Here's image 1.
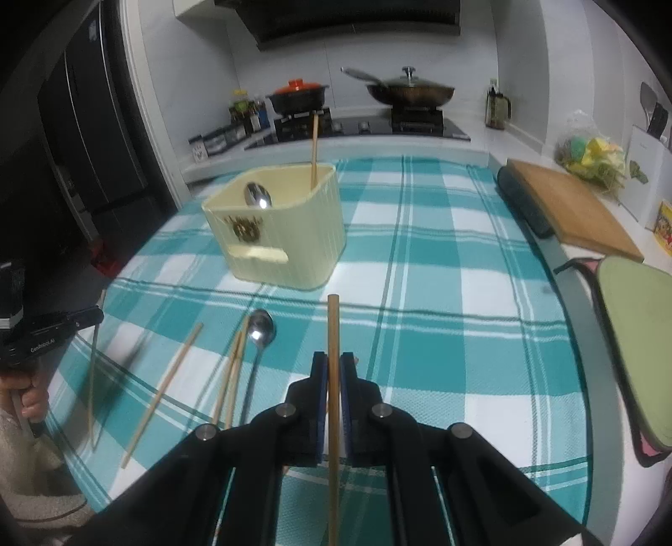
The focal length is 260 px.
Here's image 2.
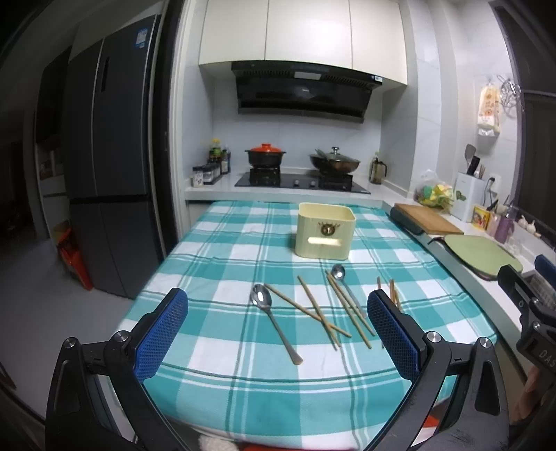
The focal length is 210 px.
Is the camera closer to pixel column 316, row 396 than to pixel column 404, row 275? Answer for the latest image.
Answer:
Yes.
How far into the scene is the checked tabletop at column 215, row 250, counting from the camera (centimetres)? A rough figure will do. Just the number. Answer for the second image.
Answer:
61
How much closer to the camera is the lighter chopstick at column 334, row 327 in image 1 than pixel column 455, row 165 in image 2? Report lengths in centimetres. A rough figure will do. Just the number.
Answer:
70
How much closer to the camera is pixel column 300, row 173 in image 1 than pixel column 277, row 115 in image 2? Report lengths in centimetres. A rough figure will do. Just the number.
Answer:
102
